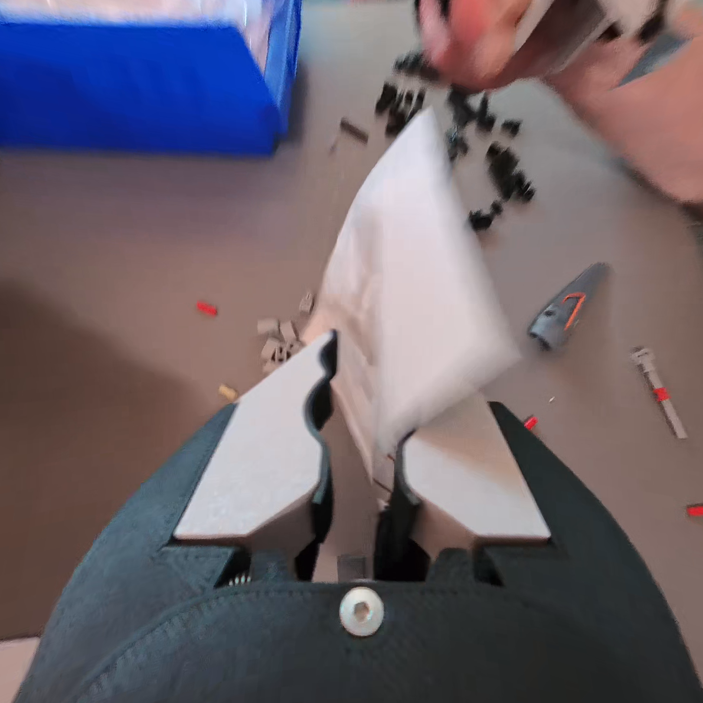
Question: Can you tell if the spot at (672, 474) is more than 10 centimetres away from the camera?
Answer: yes

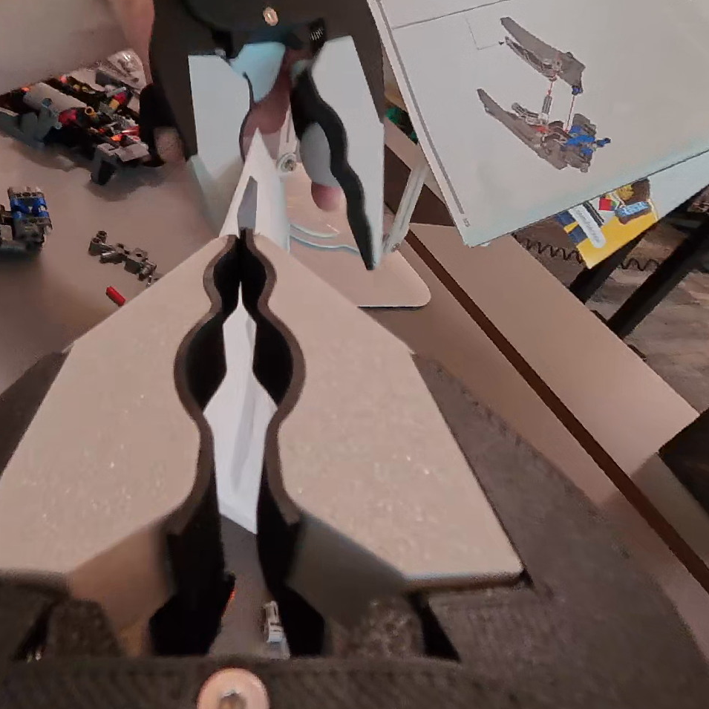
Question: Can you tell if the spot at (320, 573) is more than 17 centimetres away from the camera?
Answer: no

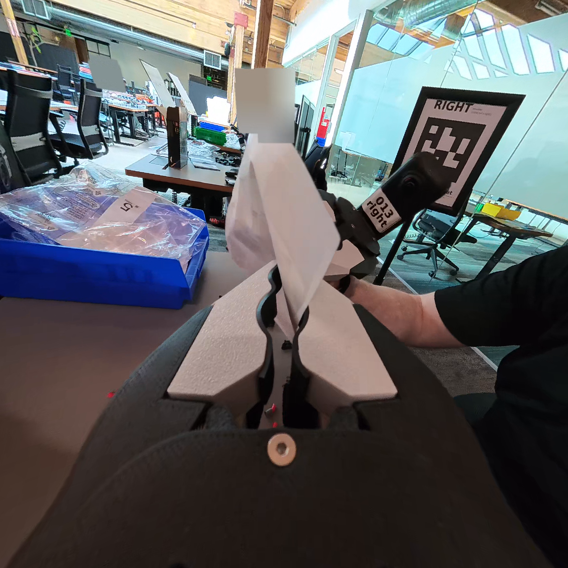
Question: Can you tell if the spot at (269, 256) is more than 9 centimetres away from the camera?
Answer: yes

